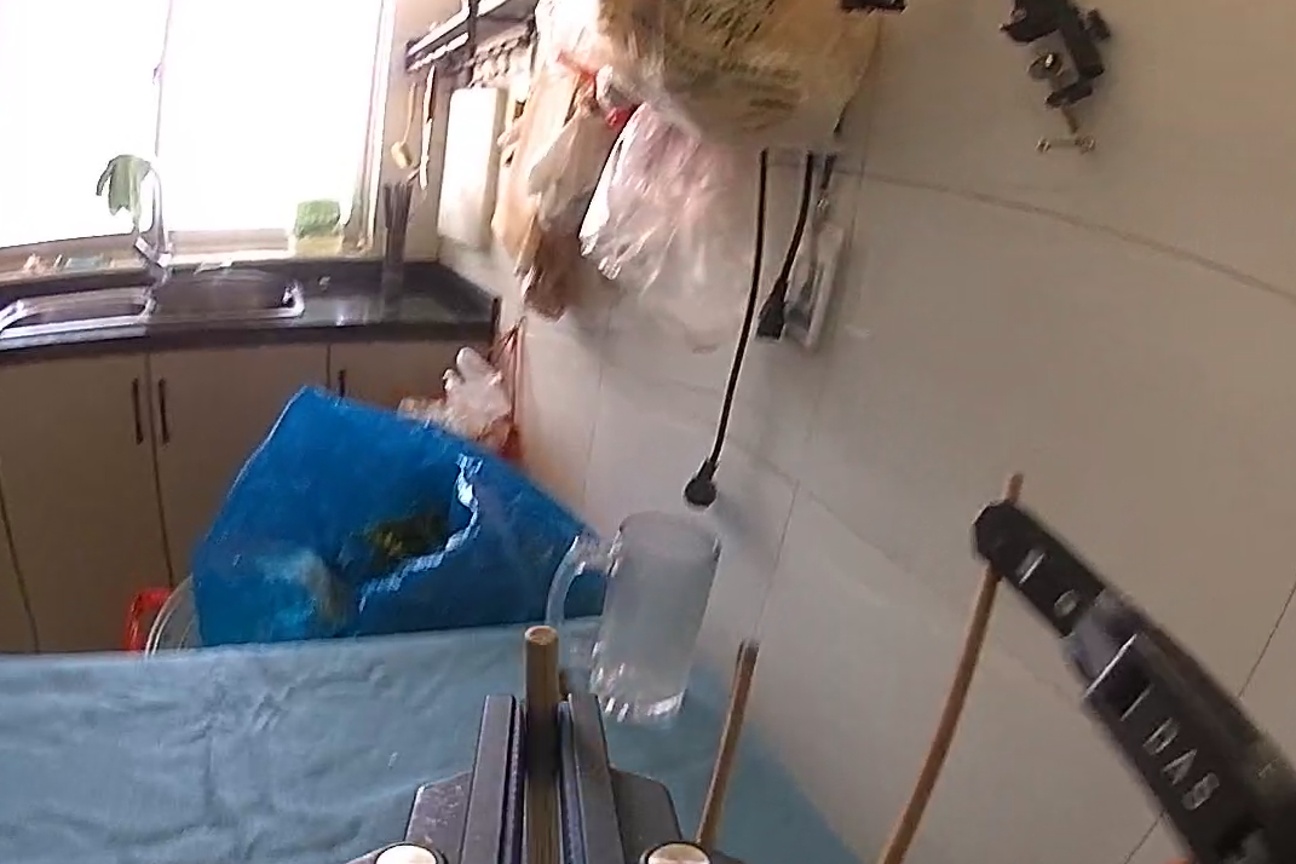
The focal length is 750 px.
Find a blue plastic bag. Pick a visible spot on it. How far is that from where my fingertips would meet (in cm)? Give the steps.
Where the fingertips would meet: at (541, 720), depth ≈ 13.1 cm
Blue plastic bag: at (369, 540), depth ≈ 89.5 cm
Ahead = object depth − fingertip depth = 89.5 − 13.1 = 76.4 cm
Right of the fingertips ≈ -21.1 cm
Down from the fingertips ≈ -1.8 cm
Total distance = √(ahead² + right² + down²) = √(76.4² + (-21.1)² + (-1.8)²) = 79.3 cm
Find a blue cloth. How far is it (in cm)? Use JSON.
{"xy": [127, 806], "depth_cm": 42.0}
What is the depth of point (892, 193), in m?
0.516
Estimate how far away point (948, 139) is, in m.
0.451
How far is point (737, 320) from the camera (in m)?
0.702
